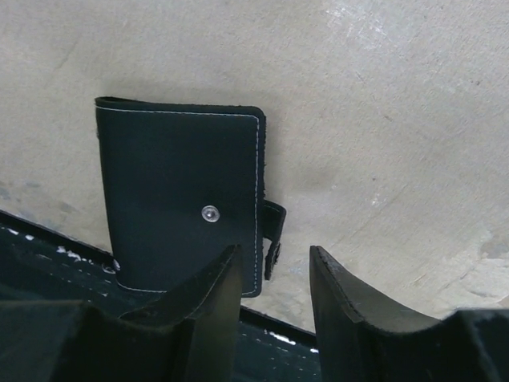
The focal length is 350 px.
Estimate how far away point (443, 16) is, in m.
0.145
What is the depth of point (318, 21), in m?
0.147
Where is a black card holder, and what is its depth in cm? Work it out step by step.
Pixel: (183, 150)
Opposite edges: (104, 193), (266, 201)
Apparent size = √((266 − 104)² + (201 − 193)²) = 162 px
Physical size ≈ 7.9 cm
Distance from the camera = focal length × physical size / apparent size = 350 × 7.9 / 162 = 17.1 cm
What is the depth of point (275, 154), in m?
0.173
